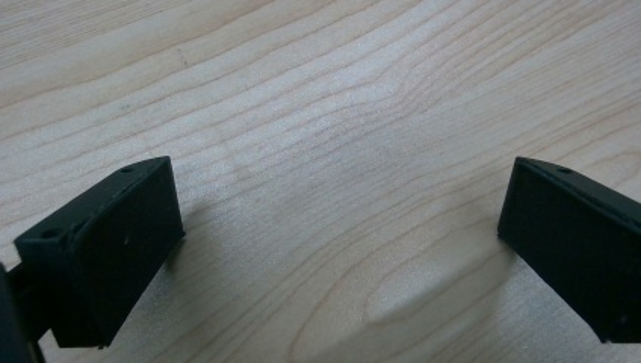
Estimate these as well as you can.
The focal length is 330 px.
From the lens, point [569, 115] is about 0.117 m away.
From the viewpoint of this photo, point [306, 274] is 0.095 m away.
The camera sees point [605, 43] at a depth of 0.130 m.
Checking point [207, 29] against point [555, 322], the farther from the camera turns out to be point [207, 29].
The camera sees point [144, 44] at a depth of 0.122 m.
The camera's distance to point [585, 277] comes out to 0.065 m.
The estimated distance from point [144, 44] to point [569, 115] is 0.158 m.
